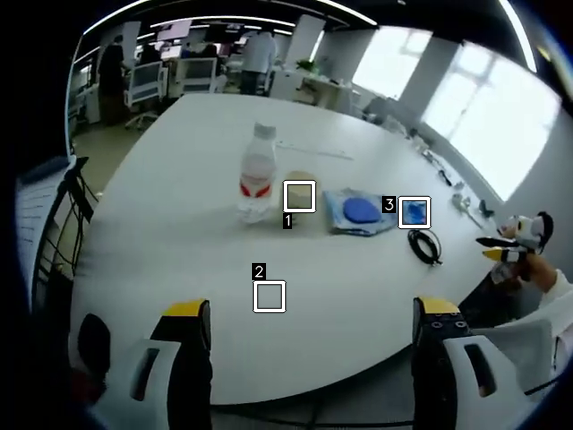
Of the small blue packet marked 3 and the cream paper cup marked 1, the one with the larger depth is the small blue packet.
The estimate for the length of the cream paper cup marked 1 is 4 inches.
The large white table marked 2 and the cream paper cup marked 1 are 6 inches apart.
